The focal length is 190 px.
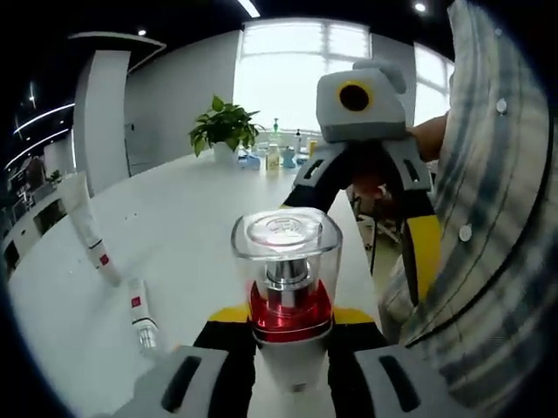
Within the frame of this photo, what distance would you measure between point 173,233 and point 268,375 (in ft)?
1.076

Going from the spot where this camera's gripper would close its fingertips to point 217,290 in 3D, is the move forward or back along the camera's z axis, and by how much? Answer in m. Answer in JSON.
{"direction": "forward", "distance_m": 0.105}

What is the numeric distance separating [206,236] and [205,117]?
0.882m

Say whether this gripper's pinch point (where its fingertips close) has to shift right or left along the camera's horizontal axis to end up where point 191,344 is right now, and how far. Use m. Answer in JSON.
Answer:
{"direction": "left", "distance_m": 0.105}

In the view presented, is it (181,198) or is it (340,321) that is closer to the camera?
(340,321)

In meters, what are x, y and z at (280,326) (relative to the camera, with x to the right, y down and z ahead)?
(-0.003, 0.046, 0.071)

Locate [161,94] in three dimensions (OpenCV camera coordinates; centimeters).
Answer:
(-196.1, -197.1, 185.5)

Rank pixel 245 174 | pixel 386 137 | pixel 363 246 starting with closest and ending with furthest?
pixel 386 137 < pixel 363 246 < pixel 245 174

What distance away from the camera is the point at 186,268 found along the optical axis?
0.846ft

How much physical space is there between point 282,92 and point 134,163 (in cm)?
280.7

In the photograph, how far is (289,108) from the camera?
6.495 ft

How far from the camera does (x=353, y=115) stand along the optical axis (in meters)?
0.122

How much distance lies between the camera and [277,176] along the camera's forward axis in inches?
28.61

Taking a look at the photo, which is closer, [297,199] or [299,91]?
[297,199]

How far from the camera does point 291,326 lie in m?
0.071

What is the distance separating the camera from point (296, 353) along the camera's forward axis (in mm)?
73

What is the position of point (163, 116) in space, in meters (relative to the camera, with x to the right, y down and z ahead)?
(-1.915, -1.614, 2.028)

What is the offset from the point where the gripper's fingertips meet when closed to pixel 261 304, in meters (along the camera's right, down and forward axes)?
(-0.009, -0.014, -0.051)

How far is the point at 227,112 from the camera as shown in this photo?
31.53 inches

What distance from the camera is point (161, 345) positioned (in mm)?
139

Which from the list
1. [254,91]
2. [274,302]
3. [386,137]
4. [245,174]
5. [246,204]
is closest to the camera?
[274,302]

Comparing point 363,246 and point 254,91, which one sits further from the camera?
point 254,91

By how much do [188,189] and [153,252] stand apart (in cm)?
35.3

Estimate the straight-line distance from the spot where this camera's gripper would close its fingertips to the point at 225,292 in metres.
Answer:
0.141

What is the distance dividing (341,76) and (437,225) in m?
0.125

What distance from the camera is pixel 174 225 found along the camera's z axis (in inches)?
14.30

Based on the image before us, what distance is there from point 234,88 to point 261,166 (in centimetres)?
188.1
